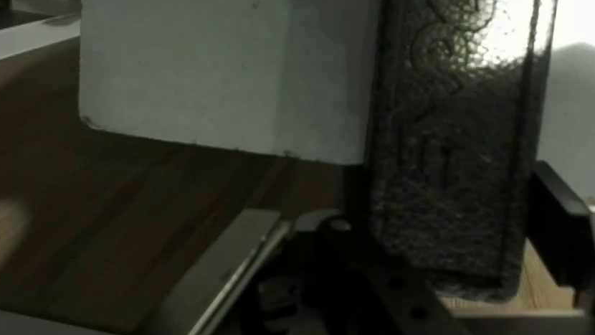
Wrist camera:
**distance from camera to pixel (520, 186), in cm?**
From where the picture was taken, pixel (520, 186) is about 14.6 centimeters away.

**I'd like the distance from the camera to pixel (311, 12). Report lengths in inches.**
The distance from the camera to pixel (311, 12) is 7.4 inches.

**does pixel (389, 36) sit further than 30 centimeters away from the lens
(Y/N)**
N.

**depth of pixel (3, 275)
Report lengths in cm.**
In camera coordinates, pixel (3, 275) has a depth of 38.5 centimeters.

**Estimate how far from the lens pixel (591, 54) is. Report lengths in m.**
Measured from the camera, pixel (591, 54) is 0.166 meters away.

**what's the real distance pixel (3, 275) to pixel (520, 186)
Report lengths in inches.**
The direct distance between pixel (3, 275) and pixel (520, 186) works out to 14.2 inches.

